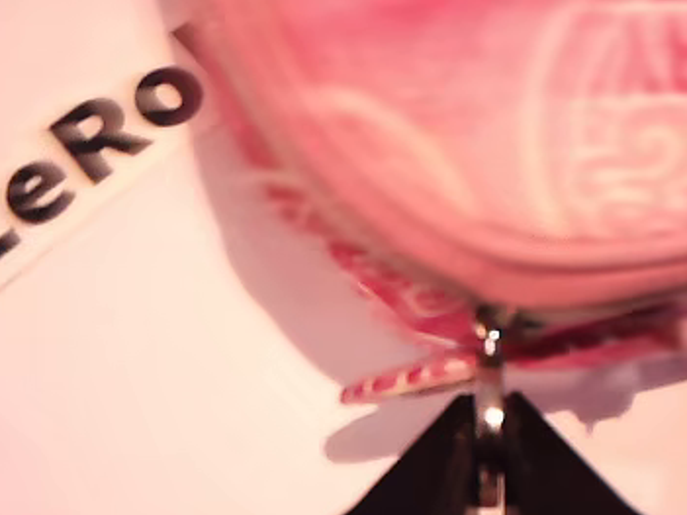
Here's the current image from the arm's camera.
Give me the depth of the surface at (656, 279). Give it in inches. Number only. 4.8
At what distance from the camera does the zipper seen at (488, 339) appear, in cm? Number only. 12.7
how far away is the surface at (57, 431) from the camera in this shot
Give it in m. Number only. 0.198
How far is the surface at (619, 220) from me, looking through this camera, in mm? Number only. 123
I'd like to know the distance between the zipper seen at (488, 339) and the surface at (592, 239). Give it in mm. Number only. 21
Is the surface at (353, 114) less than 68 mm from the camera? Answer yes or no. No
